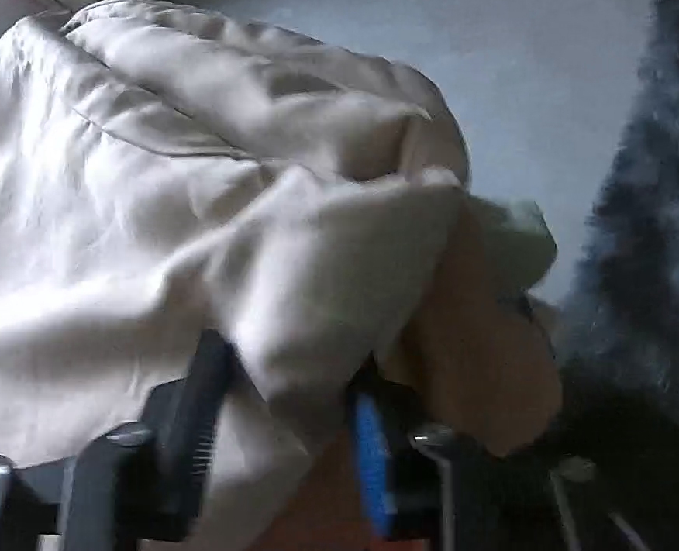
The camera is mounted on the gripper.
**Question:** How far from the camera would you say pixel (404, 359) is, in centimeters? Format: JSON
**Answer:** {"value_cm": 13}

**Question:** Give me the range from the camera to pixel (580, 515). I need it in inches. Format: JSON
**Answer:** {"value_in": 3}

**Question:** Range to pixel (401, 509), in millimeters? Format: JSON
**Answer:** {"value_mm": 79}

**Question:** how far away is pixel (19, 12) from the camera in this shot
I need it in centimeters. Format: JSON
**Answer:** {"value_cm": 123}

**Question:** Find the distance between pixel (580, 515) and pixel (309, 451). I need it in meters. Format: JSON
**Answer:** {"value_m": 0.07}

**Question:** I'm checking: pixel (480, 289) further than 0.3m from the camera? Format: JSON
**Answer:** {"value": false}

